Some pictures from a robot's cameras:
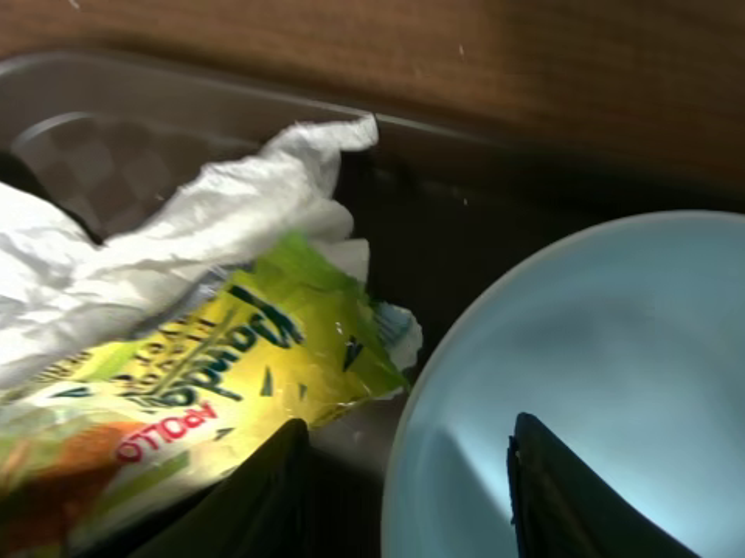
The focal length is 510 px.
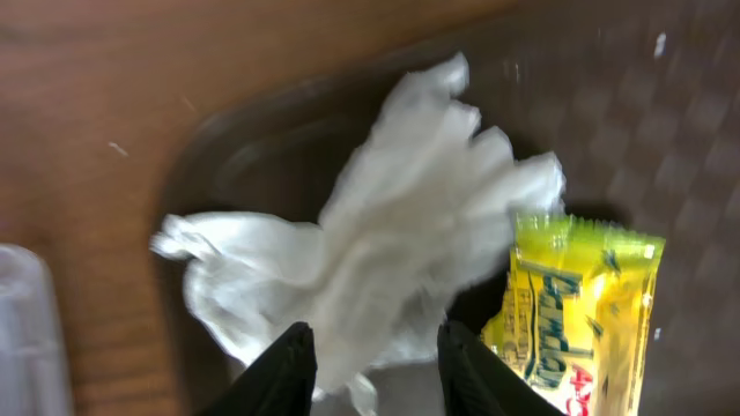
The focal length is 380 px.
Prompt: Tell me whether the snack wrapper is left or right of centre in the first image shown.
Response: left

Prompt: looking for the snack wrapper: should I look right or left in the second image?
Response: right

